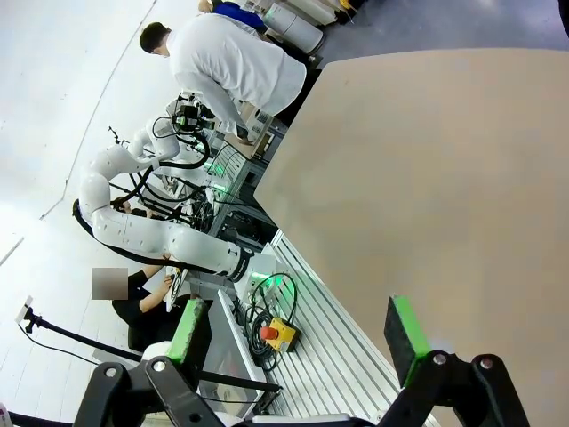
**Question:** How much larger is the depth of point 247,198 than that of point 492,239 (mm)? No need to be exact. Format: JSON
**Answer:** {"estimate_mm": 2022}

**Question:** Tell me the distance from the viewpoint to point 528,412. (Unit: mm) No need to be exact. Format: JSON
**Answer:** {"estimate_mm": 244}

**Question:** Where along the depth axis is point 547,259, counting from the camera (mm)? No need to be exact. Format: JSON
**Answer:** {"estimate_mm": 305}

**Question:** For point 58,275 and point 480,95, which is farther from the camera? Format: JSON
**Answer:** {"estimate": "point 58,275"}

**Question:** what depth is point 328,26 at
(Unit: mm) No need to be exact. Format: JSON
**Answer:** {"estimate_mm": 4057}

